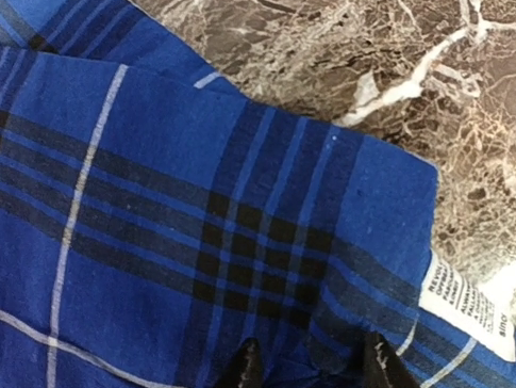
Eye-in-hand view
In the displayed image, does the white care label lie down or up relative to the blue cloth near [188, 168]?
down
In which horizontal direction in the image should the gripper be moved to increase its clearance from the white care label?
left
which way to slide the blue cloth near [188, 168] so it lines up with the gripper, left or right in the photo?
right
